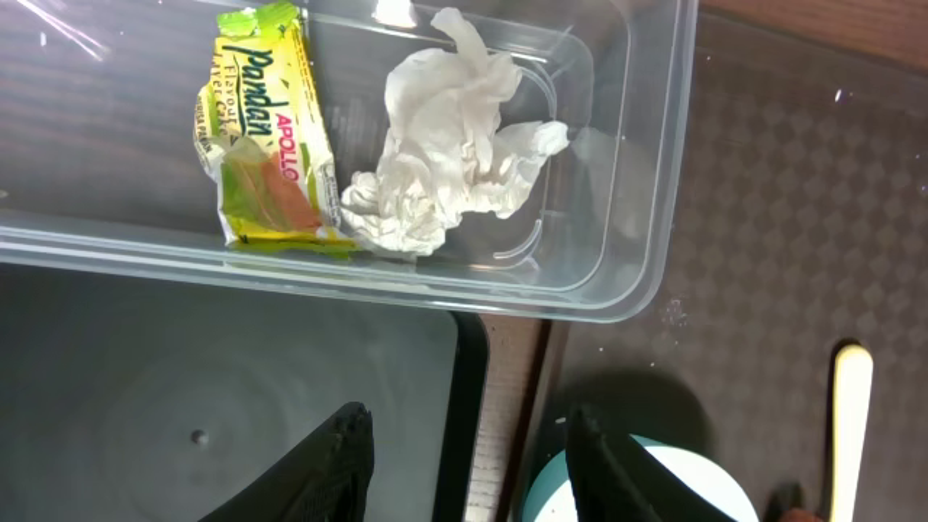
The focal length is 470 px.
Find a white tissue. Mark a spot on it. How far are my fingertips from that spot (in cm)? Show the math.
Where the fingertips would meet: pixel (463, 428), depth ≈ 9.5 cm
White tissue: pixel (458, 167), depth ≈ 20.1 cm
Forward = object depth - fingertip depth = 20.1 - 9.5 = 10.6 cm
Right of the fingertips ≈ -0.3 cm
Down from the fingertips ≈ -7.4 cm
Straight-line distance = √(forward² + right² + down²) = √(10.6² + (-0.3)² + (-7.4)²) = 12.9 cm
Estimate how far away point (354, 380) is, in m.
0.247
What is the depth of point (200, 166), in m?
0.237
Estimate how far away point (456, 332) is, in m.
0.252
